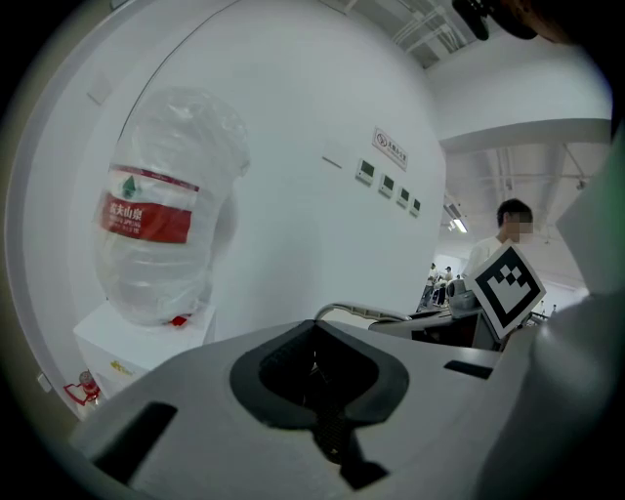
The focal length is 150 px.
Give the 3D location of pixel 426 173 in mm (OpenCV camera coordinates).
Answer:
(709, -471, 711)

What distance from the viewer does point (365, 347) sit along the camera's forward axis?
0.220 feet

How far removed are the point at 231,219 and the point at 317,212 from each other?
275 mm

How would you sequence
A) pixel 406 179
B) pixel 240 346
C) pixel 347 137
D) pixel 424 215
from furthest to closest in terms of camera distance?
pixel 424 215
pixel 406 179
pixel 347 137
pixel 240 346

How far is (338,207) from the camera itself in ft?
1.704

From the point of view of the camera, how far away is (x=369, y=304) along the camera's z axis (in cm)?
66.4

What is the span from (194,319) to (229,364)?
0.348 meters

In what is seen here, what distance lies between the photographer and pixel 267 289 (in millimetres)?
468

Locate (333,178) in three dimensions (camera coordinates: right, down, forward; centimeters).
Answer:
(8.0, -25.7, 49.4)

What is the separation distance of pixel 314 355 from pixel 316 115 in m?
0.663

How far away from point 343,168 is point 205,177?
0.462m

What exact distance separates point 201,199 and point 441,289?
5883mm

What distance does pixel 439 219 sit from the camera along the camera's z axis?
83.8 centimetres

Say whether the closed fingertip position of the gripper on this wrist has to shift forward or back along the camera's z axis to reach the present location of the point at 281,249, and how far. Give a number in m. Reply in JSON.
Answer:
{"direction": "forward", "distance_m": 0.357}

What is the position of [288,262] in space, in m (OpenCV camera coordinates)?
(-0.076, 0.042, 0.482)

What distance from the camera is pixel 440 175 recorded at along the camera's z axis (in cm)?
79.2

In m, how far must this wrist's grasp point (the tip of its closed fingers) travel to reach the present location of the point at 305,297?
0.434

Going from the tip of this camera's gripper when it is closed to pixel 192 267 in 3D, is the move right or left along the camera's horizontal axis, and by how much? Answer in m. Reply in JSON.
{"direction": "left", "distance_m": 0.234}

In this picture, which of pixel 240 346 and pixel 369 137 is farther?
pixel 369 137

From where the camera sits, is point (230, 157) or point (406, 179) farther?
point (406, 179)

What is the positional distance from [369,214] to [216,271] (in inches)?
23.63

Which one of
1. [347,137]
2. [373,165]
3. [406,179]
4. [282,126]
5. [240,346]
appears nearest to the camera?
[240,346]

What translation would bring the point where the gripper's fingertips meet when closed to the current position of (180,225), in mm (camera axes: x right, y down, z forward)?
(-214, -92, 74)

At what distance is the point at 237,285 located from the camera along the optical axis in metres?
0.429

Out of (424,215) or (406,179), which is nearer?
(406,179)

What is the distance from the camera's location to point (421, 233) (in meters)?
0.755

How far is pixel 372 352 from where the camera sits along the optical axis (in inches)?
2.44
